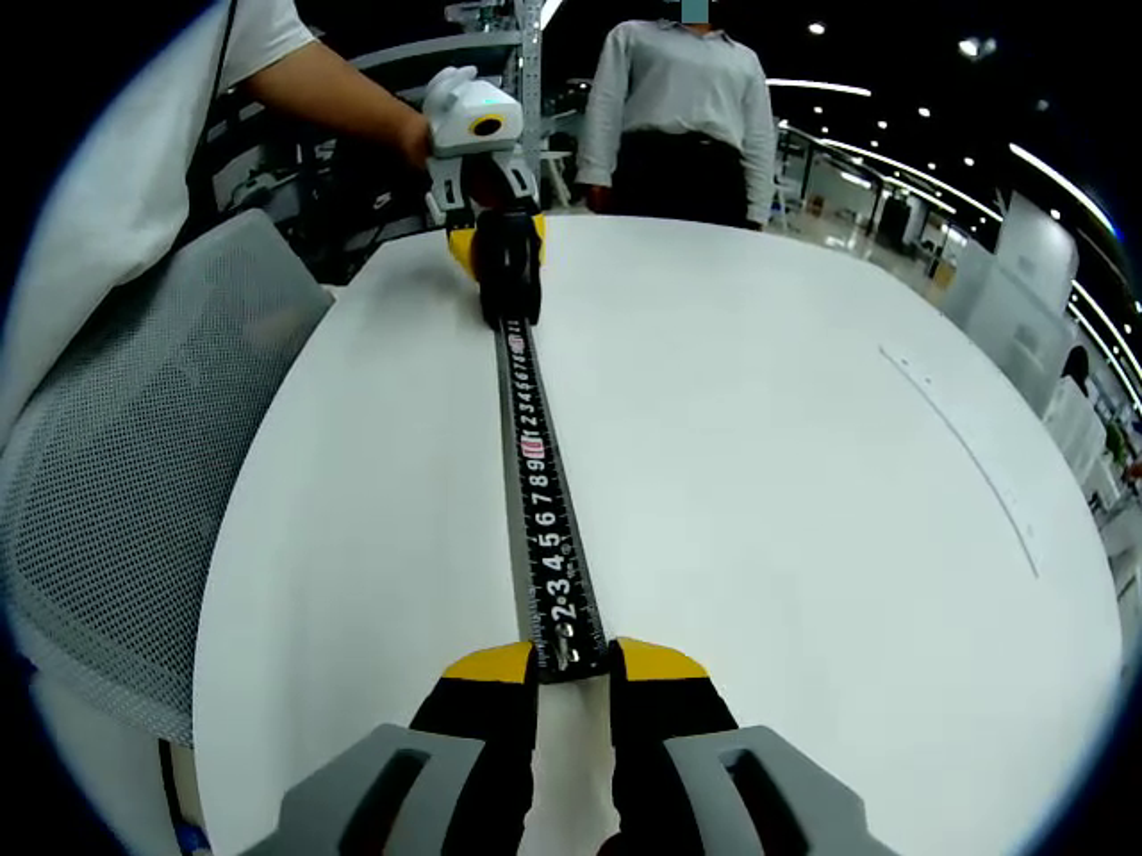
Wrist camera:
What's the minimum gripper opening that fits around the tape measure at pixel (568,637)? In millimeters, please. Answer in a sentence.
The tape measure at pixel (568,637) measures 25mm across.
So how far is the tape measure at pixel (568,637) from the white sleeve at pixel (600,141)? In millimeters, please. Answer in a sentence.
The tape measure at pixel (568,637) and the white sleeve at pixel (600,141) are 1044mm apart.
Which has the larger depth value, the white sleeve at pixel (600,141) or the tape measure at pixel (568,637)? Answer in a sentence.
In terms of distance to the camera, between the white sleeve at pixel (600,141) and the tape measure at pixel (568,637) the larger belongs to the white sleeve.
